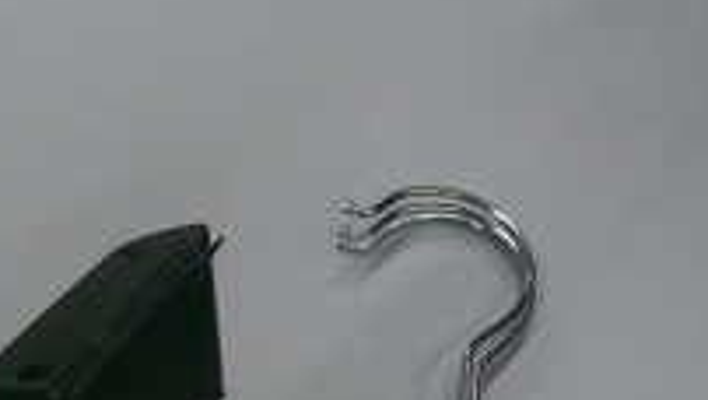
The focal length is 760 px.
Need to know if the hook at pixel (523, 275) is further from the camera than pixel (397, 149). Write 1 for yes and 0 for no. 0
